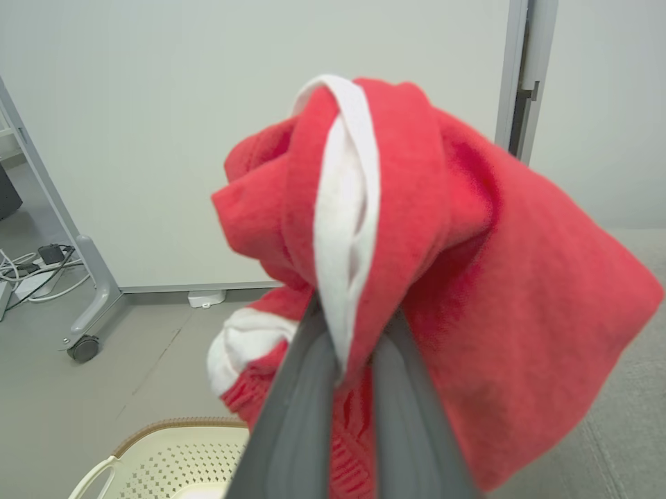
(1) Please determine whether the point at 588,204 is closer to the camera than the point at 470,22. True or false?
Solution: False.
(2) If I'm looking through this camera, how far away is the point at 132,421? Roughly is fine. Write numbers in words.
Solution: Sixty-eight centimetres.
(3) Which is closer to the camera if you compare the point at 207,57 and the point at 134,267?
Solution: The point at 207,57.
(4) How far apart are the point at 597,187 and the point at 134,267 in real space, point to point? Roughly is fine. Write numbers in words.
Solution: One hundred ten centimetres.
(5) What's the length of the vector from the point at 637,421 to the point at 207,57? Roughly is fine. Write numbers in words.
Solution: Seventy-five centimetres.
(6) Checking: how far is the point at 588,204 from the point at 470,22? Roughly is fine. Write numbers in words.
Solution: Forty-five centimetres.
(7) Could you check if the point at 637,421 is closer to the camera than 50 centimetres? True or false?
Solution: True.
